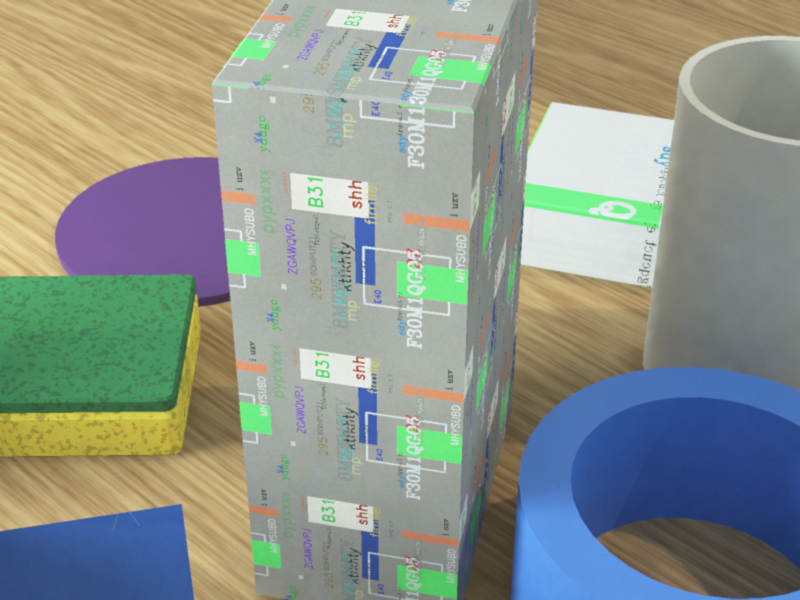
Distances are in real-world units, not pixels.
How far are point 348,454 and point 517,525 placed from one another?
0.052 metres

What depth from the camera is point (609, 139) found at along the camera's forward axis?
1.834 feet

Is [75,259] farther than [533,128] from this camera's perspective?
No

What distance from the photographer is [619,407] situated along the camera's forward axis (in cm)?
39.8

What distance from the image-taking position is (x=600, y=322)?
51.0 centimetres

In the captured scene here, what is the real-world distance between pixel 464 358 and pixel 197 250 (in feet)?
0.744

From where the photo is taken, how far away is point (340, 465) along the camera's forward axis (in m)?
0.366

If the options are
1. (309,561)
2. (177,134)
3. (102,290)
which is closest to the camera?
(309,561)

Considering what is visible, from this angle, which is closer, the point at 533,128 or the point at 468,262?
the point at 468,262

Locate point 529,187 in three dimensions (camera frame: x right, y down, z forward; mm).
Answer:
(49, -42, 529)

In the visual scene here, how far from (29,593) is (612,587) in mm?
141

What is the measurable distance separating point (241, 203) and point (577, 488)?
13.5 centimetres

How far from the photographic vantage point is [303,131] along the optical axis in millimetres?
310

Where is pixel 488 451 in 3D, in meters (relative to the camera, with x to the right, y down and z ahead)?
(0.026, 0.045, 0.416)

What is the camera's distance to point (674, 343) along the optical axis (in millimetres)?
459

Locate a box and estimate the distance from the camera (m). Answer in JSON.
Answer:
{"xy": [596, 193], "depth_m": 0.526}

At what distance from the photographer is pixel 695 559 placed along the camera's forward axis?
41.6 centimetres

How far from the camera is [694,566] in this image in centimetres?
41.4
